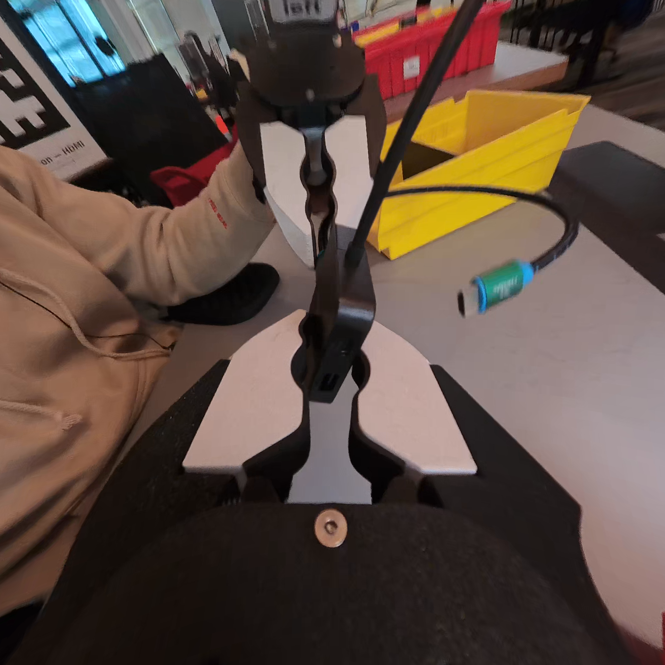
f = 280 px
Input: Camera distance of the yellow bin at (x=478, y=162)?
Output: Estimated at 34 centimetres.
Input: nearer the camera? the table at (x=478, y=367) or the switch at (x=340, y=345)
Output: Going with the switch.
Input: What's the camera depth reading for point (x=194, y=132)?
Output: 105 centimetres or so.
